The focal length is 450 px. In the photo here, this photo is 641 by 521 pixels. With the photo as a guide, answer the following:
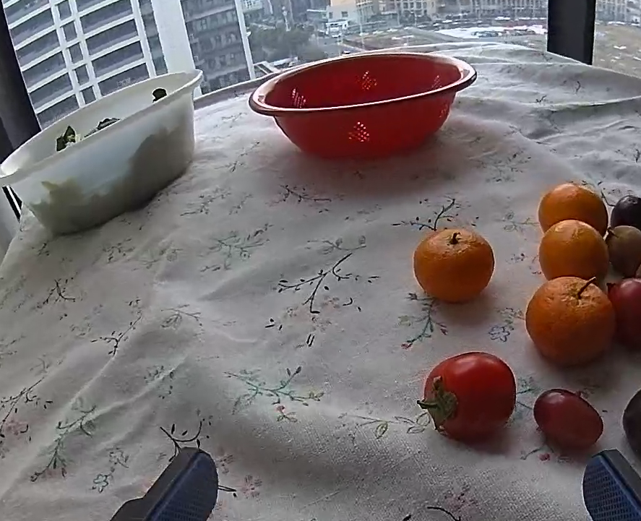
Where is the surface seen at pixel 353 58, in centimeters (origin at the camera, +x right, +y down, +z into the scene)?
(2.7, -22.1, 45.3)

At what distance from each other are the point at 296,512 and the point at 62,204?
330 mm

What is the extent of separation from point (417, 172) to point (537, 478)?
0.25m

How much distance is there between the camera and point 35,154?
424 mm

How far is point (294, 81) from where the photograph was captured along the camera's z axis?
0.44 metres

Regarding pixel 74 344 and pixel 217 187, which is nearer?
pixel 74 344

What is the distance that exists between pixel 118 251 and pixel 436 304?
0.796ft

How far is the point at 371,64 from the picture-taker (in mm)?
450

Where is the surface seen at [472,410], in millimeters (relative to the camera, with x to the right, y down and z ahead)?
(52, 51, 142)

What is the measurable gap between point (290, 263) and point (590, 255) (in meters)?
0.16

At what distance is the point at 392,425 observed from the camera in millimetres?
157

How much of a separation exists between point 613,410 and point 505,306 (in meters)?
0.08

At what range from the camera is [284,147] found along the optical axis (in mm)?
413

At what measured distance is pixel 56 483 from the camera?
0.17 meters

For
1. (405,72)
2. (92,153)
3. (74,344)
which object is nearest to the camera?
(74,344)

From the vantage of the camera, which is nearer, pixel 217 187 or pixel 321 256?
pixel 321 256

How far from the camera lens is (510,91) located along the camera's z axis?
18.64 inches

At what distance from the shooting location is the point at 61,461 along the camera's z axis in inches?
7.12

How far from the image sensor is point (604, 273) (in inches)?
7.36

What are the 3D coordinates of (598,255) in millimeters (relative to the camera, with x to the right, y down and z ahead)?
(131, -6, 184)

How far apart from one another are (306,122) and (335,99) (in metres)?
0.14

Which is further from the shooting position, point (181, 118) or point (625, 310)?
point (181, 118)

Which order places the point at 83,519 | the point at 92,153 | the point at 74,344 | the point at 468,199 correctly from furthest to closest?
the point at 92,153, the point at 468,199, the point at 74,344, the point at 83,519
